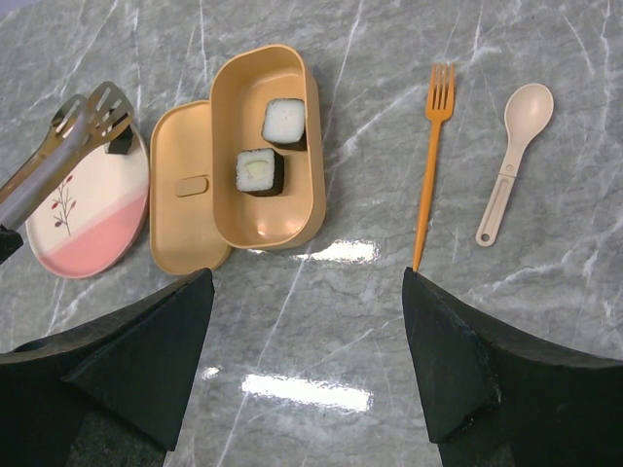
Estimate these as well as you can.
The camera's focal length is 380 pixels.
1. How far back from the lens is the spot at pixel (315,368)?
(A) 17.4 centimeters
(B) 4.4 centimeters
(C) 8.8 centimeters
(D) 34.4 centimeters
(D) 34.4 centimeters
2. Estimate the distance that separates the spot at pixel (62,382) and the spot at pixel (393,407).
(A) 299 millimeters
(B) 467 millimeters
(A) 299 millimeters
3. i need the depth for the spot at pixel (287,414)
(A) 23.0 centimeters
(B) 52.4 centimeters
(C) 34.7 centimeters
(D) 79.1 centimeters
(C) 34.7 centimeters
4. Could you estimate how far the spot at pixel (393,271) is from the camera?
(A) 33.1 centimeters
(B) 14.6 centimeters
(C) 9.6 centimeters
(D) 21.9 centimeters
(A) 33.1 centimeters
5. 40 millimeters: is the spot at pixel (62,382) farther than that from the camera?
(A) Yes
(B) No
(A) Yes
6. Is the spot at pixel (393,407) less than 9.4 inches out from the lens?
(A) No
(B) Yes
(A) No
